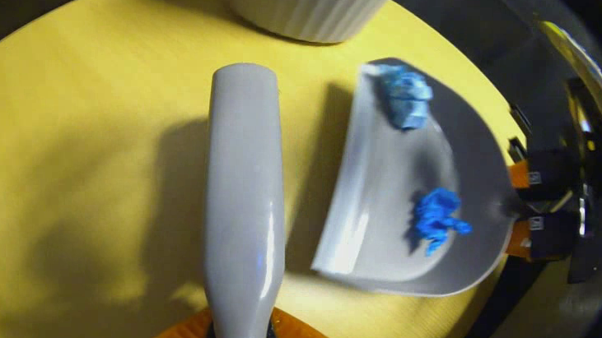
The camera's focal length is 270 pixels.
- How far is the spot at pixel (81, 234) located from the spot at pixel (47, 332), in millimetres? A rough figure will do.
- 106 mm.
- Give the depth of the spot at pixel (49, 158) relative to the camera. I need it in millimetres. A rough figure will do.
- 136 mm.
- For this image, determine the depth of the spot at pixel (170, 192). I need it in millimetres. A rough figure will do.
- 169 mm.
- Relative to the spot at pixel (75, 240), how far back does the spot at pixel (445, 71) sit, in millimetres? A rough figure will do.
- 252 mm.
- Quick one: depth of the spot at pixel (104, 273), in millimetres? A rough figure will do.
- 131 mm.
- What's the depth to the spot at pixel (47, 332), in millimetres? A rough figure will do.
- 88 mm.
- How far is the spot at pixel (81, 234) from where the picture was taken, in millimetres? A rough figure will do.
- 133 mm.
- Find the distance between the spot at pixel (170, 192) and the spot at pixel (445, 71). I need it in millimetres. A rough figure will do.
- 462 mm.
